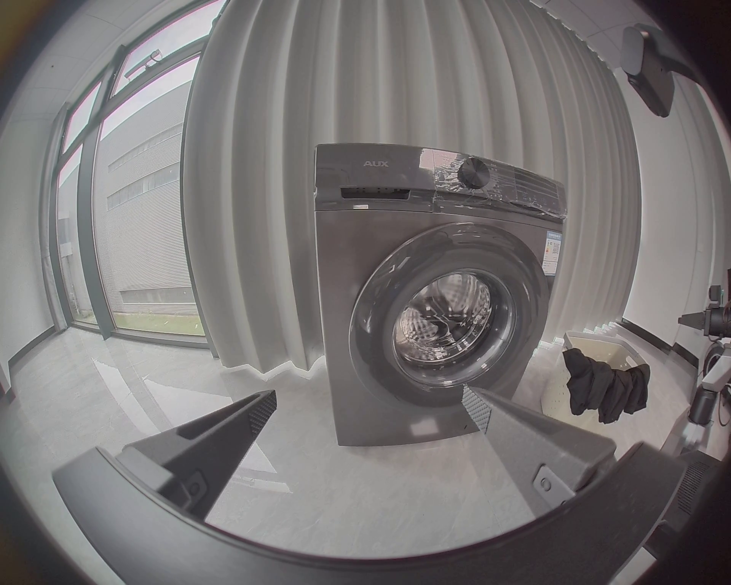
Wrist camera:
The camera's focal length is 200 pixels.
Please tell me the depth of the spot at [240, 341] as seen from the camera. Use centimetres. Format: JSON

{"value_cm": 88.5}

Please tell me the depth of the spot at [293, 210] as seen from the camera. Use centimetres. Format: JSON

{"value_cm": 69.7}

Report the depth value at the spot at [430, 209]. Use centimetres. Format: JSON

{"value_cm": 33.3}

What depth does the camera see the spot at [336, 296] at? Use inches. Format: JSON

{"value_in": 15.2}

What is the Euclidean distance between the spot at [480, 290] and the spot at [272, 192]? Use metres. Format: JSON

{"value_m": 0.783}

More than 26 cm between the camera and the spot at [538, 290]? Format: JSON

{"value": true}

